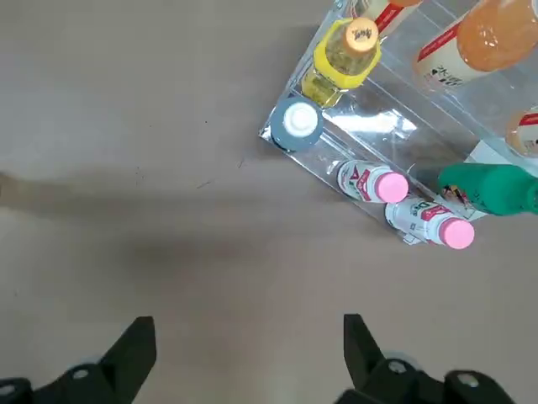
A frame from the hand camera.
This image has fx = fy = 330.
If the end effector should aim straight at the yellow bottle at (348, 52), what in-plane move is needed (centimeters)?
Answer:
7.9 cm to the right and 17.4 cm up in the end effector's frame.
left or right of the jaws: the small red-white bottle at (419, 218)
Answer:
That's right.
Could you estimate how far the small red-white bottle at (419, 218) is from the camera (centimeters)?
Answer:
Maybe 48.4 cm.
What is the forward (approach-axis) distance from the jaw tips to the yellow bottle at (348, 52) (centimeters)?
Answer:
About 16.0 cm.
